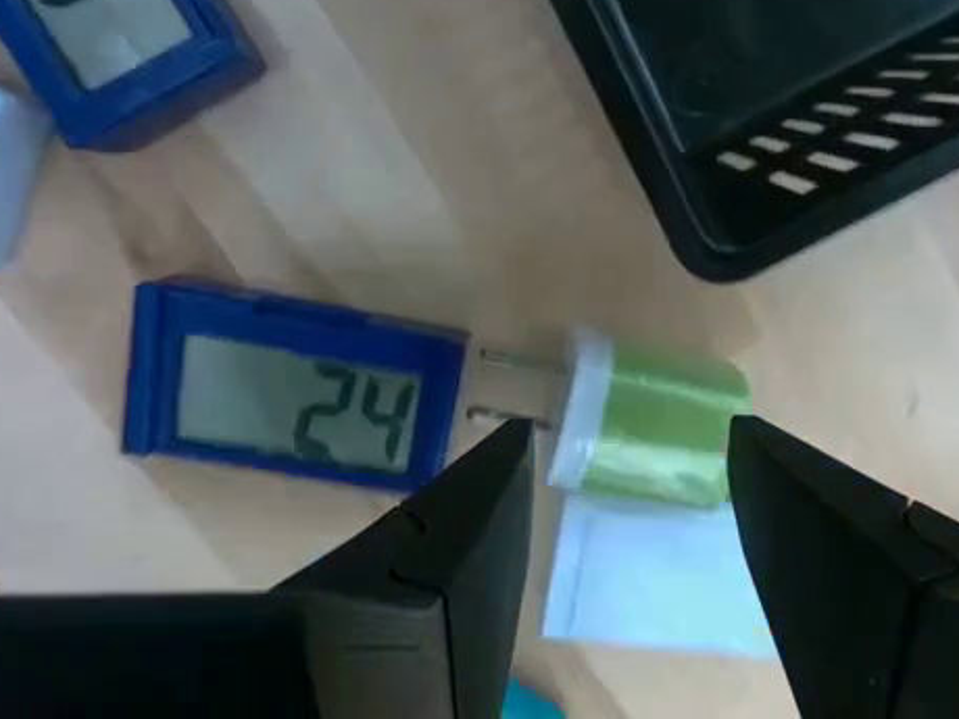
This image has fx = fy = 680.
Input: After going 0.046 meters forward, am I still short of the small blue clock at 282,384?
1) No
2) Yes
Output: 1) No
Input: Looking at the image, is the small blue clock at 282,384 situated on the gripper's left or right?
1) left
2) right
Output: 1) left
